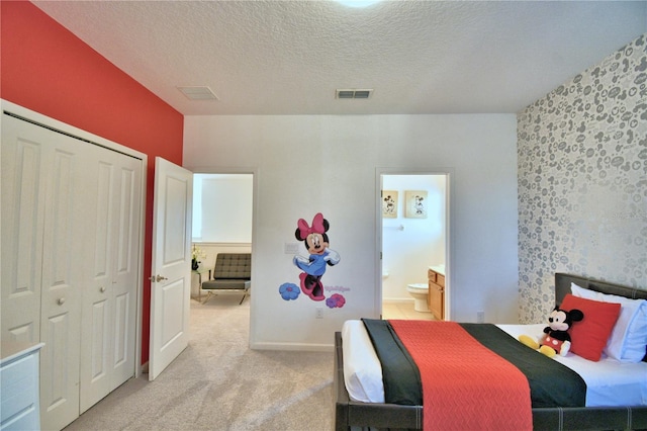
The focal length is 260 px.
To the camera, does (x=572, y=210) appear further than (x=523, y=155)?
No

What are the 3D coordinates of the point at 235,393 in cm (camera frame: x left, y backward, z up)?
(73, -215, -146)

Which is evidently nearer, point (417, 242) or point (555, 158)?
point (555, 158)

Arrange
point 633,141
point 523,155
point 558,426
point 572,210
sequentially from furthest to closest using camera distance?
1. point 523,155
2. point 572,210
3. point 633,141
4. point 558,426

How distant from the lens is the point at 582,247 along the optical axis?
7.09 ft

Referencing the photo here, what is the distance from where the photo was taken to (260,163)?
9.93ft

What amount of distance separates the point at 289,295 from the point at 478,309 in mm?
2116

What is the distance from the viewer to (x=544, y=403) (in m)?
1.37

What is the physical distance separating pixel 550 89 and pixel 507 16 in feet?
4.26

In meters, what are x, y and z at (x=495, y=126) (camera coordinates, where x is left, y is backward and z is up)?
(-1.95, -2.94, 1.00)

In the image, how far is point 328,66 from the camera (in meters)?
2.08

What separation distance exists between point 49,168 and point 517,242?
4.11 meters

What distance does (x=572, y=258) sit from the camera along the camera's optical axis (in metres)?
2.25

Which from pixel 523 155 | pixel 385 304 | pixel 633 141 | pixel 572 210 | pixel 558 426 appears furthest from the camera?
pixel 385 304

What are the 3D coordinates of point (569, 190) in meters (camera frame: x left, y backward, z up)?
(-2.15, -2.28, 0.22)

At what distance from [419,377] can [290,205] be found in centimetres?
208

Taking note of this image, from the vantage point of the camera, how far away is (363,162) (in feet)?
9.82

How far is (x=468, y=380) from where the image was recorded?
1.38 meters

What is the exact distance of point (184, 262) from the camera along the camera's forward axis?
2811mm

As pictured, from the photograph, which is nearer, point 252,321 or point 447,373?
point 447,373

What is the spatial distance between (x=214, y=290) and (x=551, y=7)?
18.1ft

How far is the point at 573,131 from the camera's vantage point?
87.7 inches

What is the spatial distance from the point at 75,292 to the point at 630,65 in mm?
4161
